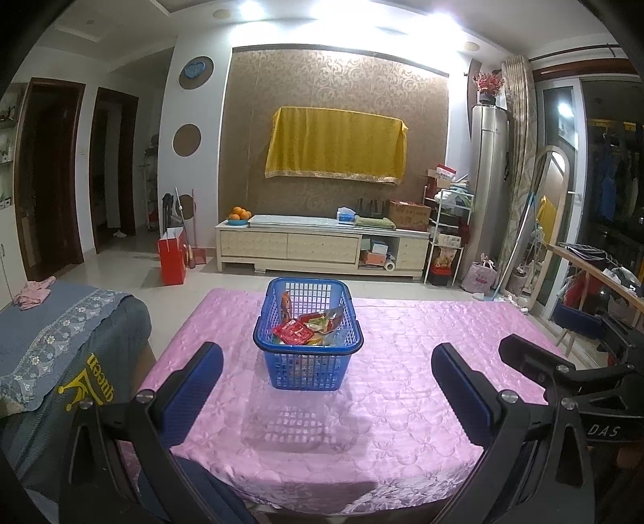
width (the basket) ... 7.1 in
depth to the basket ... 15.4 in
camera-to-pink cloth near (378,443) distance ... 12.7 in
